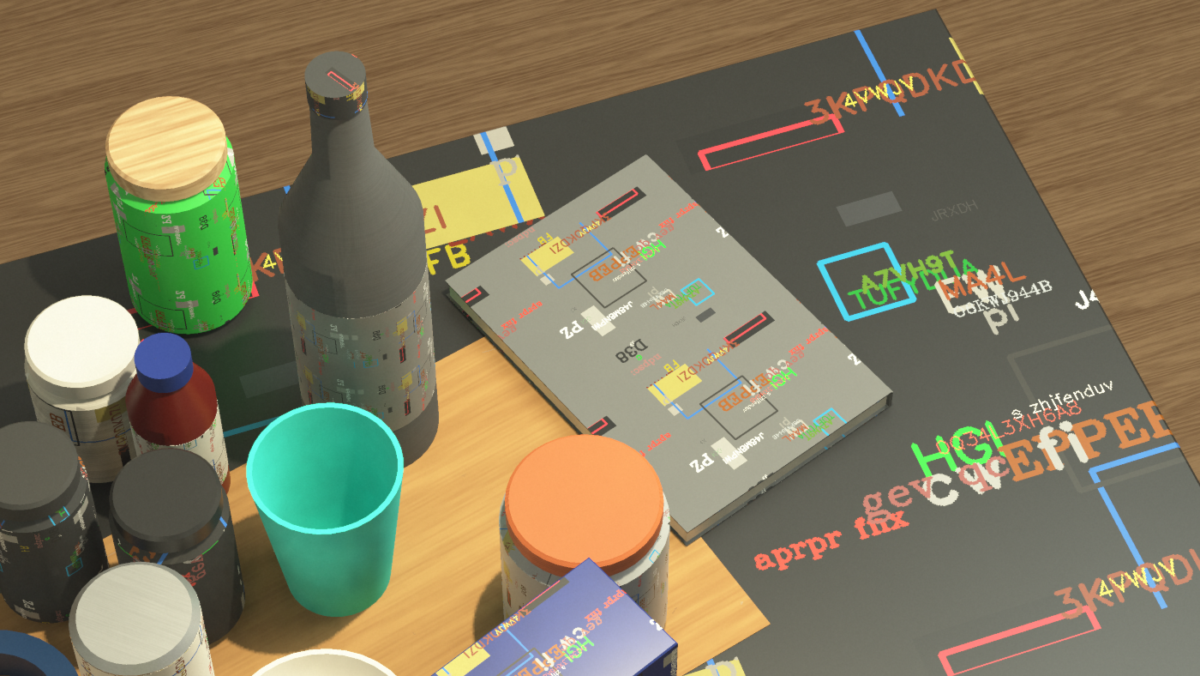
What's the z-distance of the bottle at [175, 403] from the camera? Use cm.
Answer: 166 cm.
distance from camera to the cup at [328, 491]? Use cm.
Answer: 171 cm.
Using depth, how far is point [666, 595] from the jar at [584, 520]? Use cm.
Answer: 9 cm.
